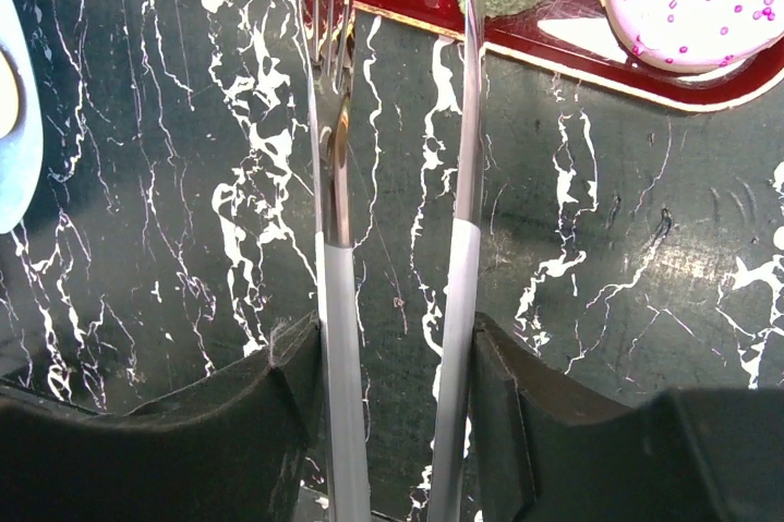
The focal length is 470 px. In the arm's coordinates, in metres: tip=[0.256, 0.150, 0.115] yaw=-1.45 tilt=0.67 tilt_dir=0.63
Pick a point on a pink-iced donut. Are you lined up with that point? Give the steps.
Pink-iced donut: pixel (688, 36)
Going straight down, the gripper lands at: (396, 321)
Offset right in the picture ~ 0.080 m
Offset up in the picture ~ 0.087 m
Picture right, in the arm's axes = (cos(yaw), sin(yaw)) = (cos(-1.45), sin(-1.45)) = (0.121, -0.993)
Picture up, in the arm's axes = (-sin(yaw), cos(yaw)) = (0.993, 0.121)
Move = offset right * picture right + offset up * picture up = 0.080 * (0.121, -0.993) + 0.087 * (0.993, 0.121) = (0.096, -0.069) m
New position = tip + move = (0.256, 0.150) + (0.096, -0.069) = (0.352, 0.081) m
Distance to move = sqrt(0.096**2 + (-0.069)**2) = 0.118 m
Lined up (within 0.02 m)? 0.118 >= 0.02, so no
